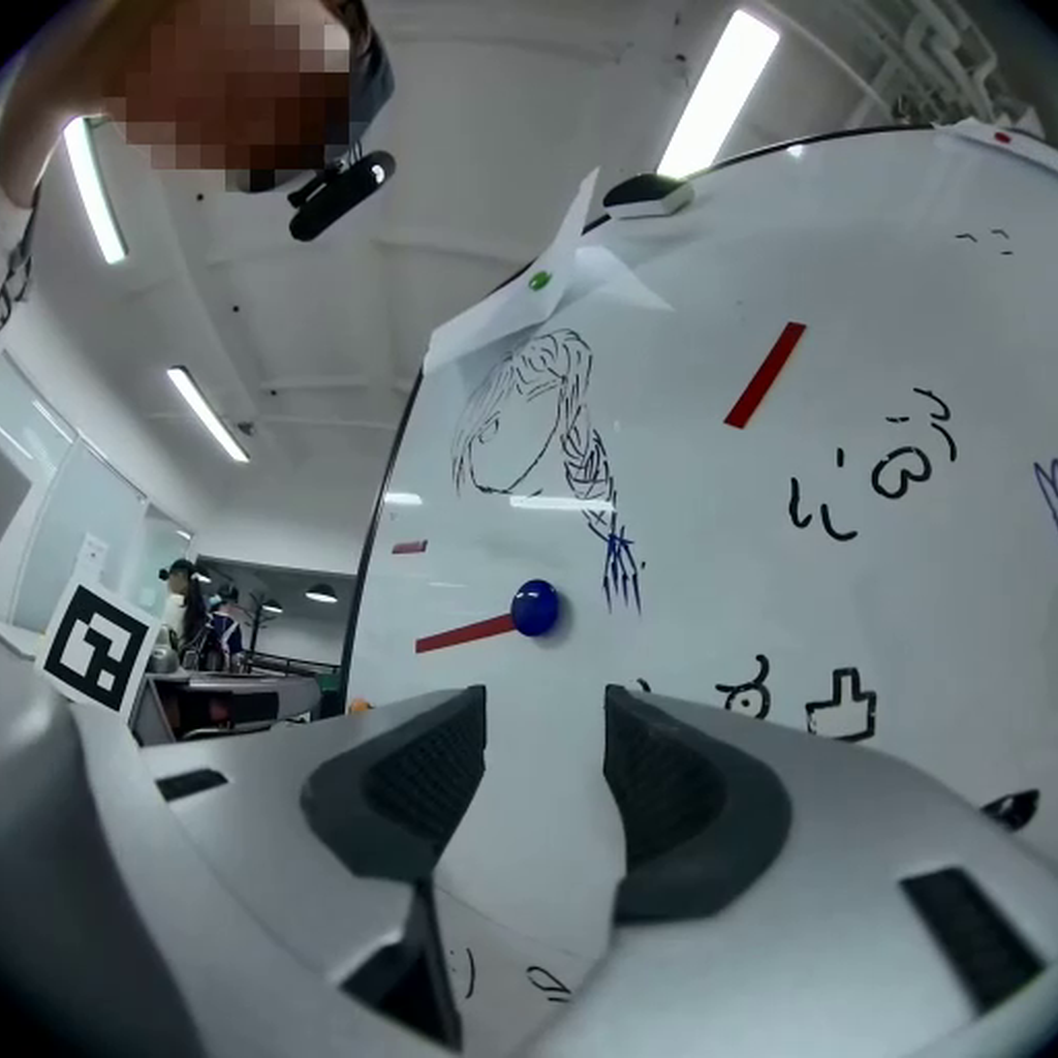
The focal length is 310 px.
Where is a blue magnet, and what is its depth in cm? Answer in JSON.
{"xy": [534, 612], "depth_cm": 15.1}
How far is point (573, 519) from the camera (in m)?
0.172
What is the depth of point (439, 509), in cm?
26.4
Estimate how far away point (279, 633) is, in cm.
343.6
